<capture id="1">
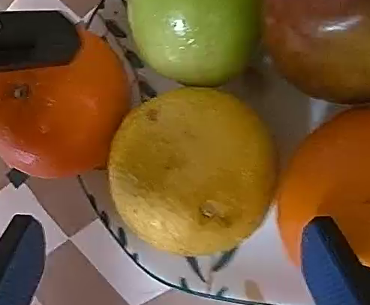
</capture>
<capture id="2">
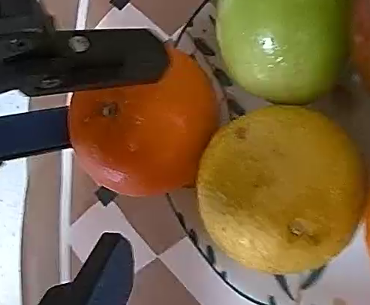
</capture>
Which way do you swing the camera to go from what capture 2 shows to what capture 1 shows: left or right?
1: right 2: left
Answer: 1
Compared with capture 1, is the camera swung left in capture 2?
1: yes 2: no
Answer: 1
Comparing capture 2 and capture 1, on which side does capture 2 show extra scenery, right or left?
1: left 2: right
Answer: 1
